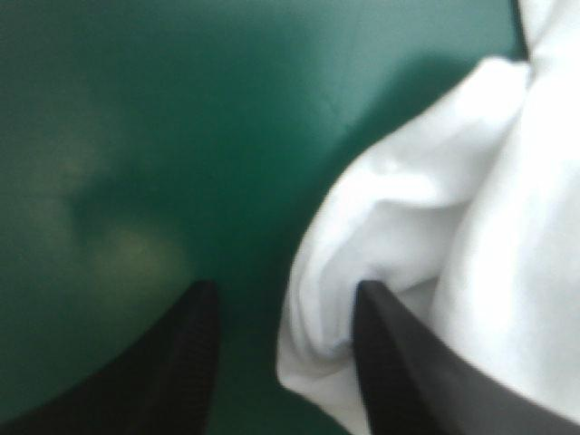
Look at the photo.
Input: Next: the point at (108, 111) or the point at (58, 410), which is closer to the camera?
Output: The point at (58, 410).
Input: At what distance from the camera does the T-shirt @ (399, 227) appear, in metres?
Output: 0.111 metres.
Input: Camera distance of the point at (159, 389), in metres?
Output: 0.070 metres.
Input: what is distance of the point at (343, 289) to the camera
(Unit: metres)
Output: 0.114 metres.
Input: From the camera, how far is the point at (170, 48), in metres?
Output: 0.098 metres.
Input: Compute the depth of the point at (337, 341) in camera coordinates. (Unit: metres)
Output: 0.116 metres.
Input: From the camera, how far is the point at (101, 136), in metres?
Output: 0.104 metres.
